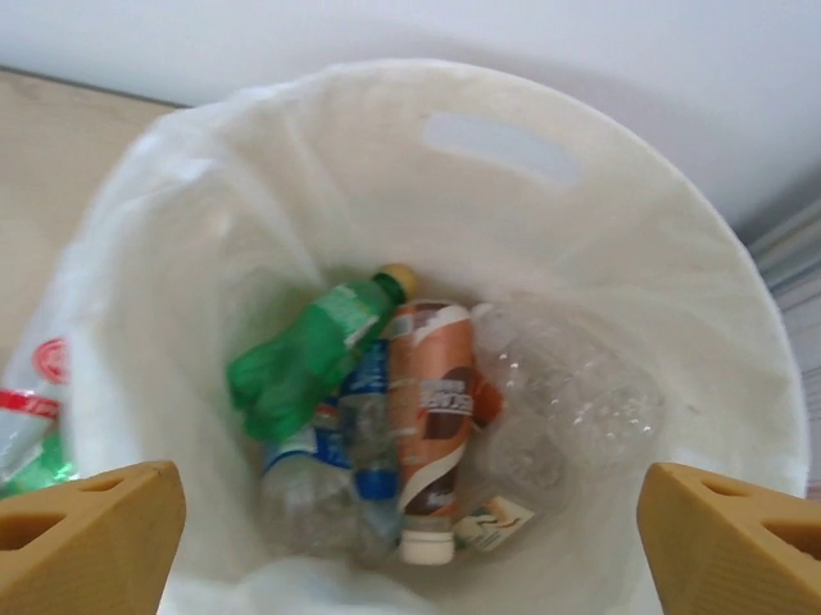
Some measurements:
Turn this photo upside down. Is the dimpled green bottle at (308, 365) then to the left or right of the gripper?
Right.
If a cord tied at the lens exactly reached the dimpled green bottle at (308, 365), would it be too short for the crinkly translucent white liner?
No.
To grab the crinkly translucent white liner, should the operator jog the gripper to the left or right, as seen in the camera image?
Left.
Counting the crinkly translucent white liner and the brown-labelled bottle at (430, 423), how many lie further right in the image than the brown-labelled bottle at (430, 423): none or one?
None.
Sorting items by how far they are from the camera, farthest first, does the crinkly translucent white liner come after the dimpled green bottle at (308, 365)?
Yes.
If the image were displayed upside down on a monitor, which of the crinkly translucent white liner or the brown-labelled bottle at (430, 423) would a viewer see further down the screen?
The crinkly translucent white liner.
